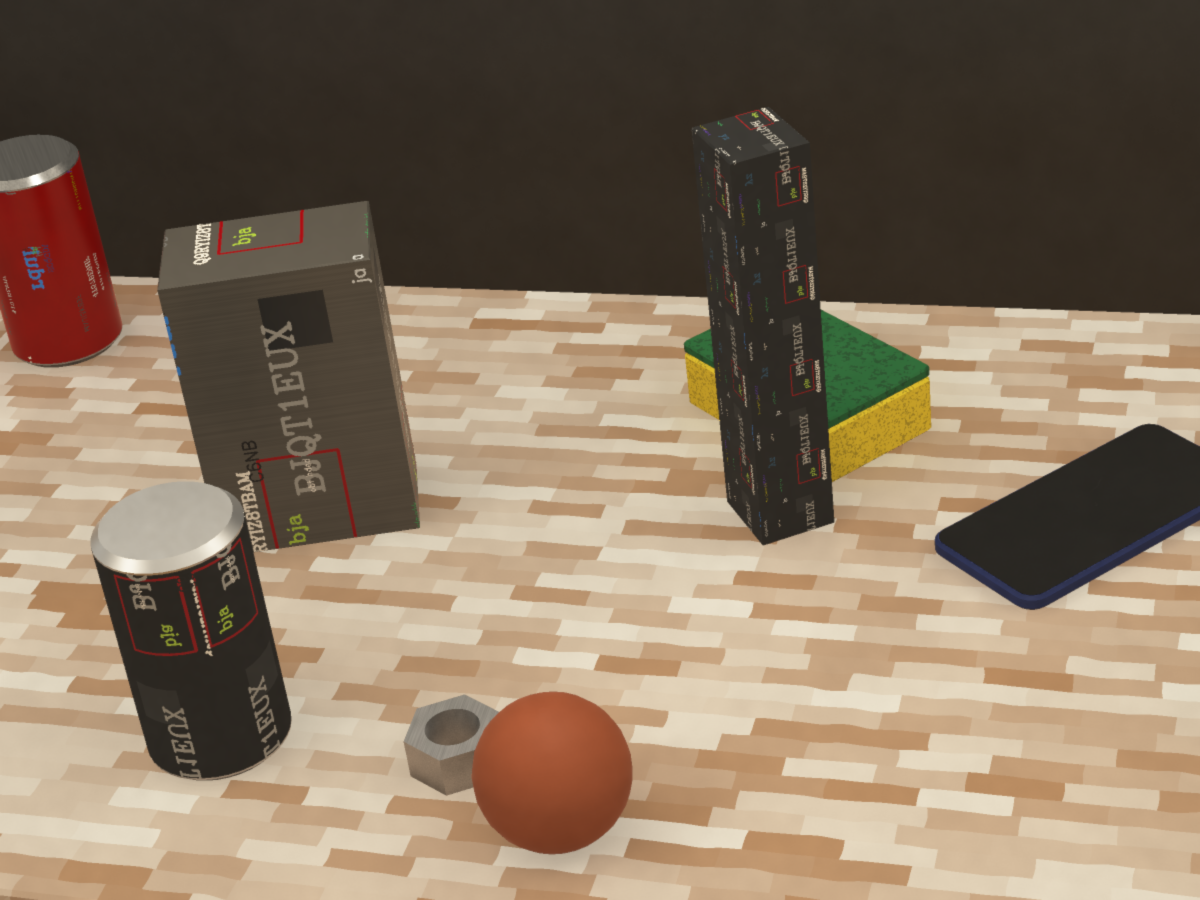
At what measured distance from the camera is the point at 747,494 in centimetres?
113.9

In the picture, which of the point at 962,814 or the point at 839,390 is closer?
the point at 962,814

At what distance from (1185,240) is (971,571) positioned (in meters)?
0.441

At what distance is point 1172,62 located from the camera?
138.6 cm

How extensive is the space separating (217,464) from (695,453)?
9.72 inches

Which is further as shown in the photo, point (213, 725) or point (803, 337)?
point (803, 337)

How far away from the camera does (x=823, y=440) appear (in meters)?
1.121

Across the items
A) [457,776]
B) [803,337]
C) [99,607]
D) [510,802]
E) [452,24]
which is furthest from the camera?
[452,24]

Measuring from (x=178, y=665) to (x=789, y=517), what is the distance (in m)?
0.312

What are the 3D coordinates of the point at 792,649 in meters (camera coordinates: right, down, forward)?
(0.088, 0.092, 1.071)

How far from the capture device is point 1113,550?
109.3 centimetres

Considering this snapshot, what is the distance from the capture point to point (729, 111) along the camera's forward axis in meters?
1.480

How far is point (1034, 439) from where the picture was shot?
3.910 ft

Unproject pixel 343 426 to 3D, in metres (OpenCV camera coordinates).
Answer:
(-0.126, -0.012, 1.147)

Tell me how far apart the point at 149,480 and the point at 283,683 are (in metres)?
0.240

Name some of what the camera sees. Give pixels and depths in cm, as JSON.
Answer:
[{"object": "can", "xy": [52, 256], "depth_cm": 132.2}, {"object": "phone", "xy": [1080, 518], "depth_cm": 111.7}]

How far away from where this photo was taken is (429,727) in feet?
3.367

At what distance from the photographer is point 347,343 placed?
1.122 metres
